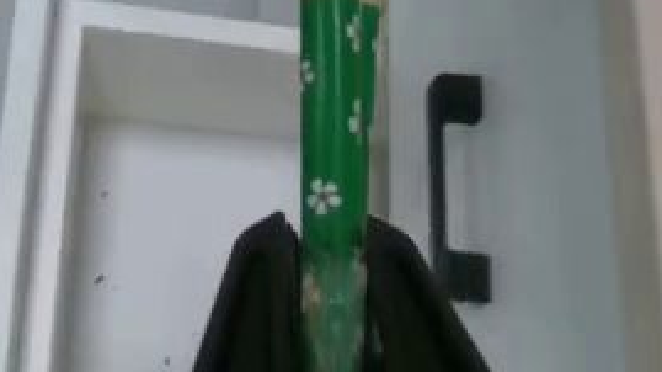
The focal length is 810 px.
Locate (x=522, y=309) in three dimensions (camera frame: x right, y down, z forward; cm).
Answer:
(7.3, 4.8, 31.0)

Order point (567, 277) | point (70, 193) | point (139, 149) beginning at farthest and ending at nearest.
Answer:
point (139, 149)
point (70, 193)
point (567, 277)

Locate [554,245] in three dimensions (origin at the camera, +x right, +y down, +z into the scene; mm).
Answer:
(80, 22, 295)

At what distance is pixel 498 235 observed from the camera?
0.337m

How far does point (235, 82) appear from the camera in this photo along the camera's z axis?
1.817 feet

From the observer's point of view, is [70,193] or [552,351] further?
[70,193]

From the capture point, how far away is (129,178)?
0.599 m

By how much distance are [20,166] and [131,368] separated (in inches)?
8.22

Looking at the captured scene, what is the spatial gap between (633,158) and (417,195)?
8.36 inches

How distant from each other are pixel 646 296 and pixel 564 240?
0.251 ft

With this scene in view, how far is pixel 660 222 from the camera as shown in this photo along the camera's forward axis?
214mm

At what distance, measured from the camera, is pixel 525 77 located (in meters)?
0.332

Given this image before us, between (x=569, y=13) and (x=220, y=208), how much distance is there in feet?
1.181

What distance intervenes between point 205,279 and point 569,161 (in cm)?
35.6

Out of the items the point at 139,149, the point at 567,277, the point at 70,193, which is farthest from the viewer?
the point at 139,149

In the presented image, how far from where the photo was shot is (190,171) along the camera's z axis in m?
0.613

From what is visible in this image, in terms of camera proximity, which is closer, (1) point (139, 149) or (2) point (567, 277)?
(2) point (567, 277)

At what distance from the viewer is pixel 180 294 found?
582mm

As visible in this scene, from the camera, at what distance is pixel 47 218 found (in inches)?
17.19

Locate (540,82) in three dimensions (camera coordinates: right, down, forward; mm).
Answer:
(80, -39, 320)

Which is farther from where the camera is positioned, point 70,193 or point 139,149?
point 139,149

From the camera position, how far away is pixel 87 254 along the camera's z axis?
573mm

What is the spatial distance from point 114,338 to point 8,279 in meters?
0.182
